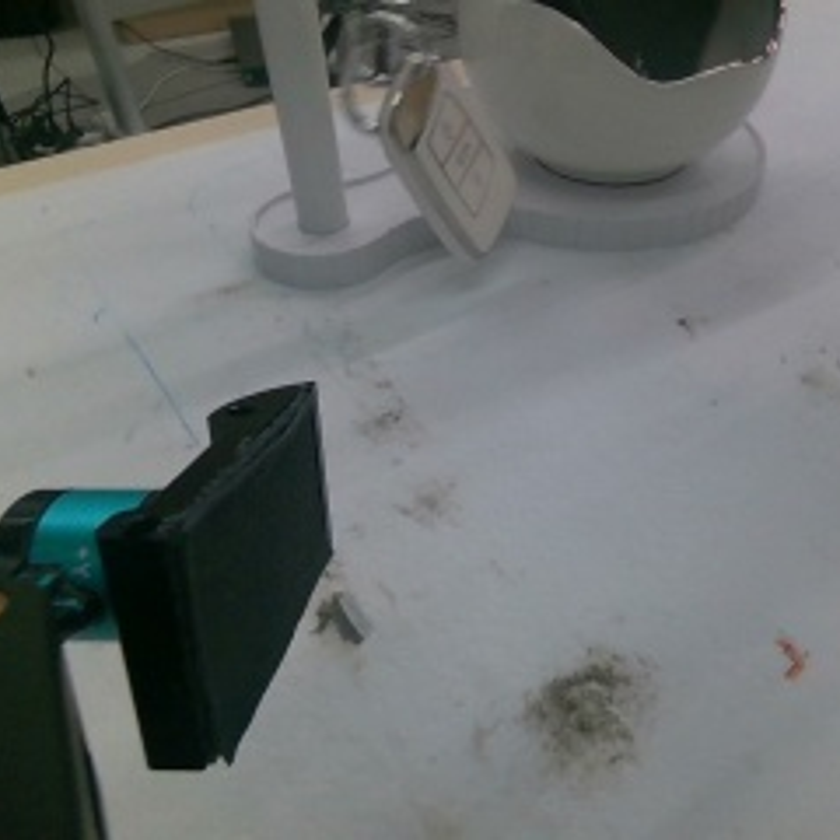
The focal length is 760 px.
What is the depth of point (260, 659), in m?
0.082
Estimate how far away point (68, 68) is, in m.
1.917
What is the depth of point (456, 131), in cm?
27.9
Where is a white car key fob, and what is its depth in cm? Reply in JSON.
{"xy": [439, 141], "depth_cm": 27.1}
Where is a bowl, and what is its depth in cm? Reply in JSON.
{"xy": [614, 85], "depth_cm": 27.6}
